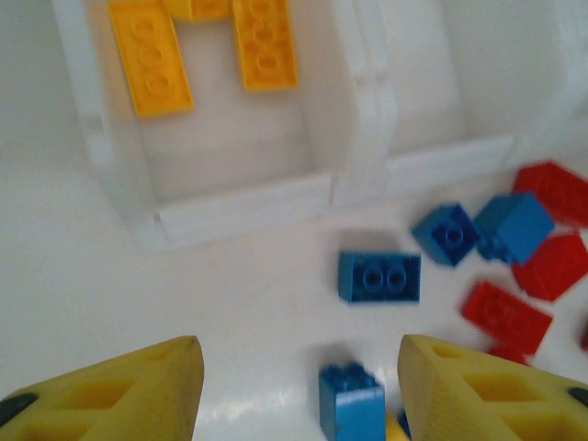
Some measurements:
Q1. The surface at <95, 117> and the surface at <175, 413>: which is further from the camera?
A1. Between the surface at <175, 413> and the surface at <95, 117>, the one that lies farther from the camera is the surface at <95, 117>.

Q2. closer one? the surface at <366, 280> / the white three-compartment plastic tray near <240, 207>
A2. Of the two, the surface at <366, 280> and the white three-compartment plastic tray near <240, 207>, the one nearest the camera is the white three-compartment plastic tray near <240, 207>.

Q3. Work out how far the surface at <204, 330> is from the camera's viewpoint. Answer in centimetres.
A3. In camera coordinates, the surface at <204, 330> has a depth of 22.0cm.

